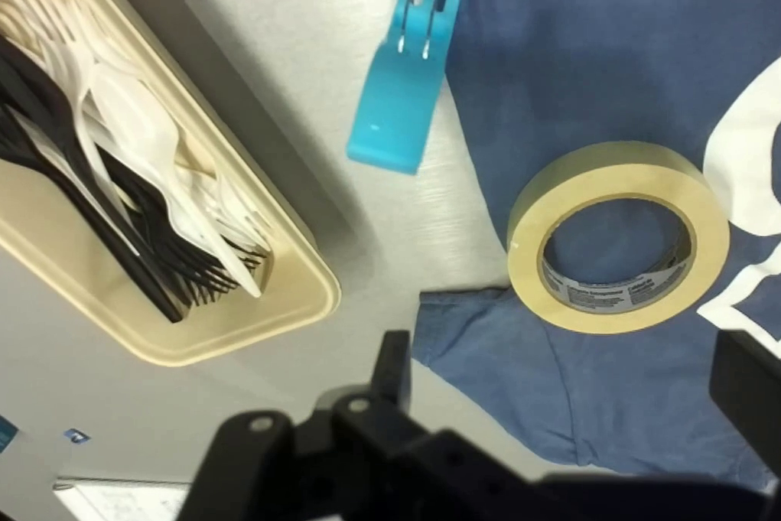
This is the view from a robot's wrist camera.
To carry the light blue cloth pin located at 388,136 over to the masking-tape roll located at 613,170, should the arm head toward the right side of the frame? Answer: yes
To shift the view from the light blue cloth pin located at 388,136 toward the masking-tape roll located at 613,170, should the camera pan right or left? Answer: right
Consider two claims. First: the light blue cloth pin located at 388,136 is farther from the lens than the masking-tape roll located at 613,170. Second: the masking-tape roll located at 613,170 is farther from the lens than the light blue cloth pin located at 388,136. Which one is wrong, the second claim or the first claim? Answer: the first claim
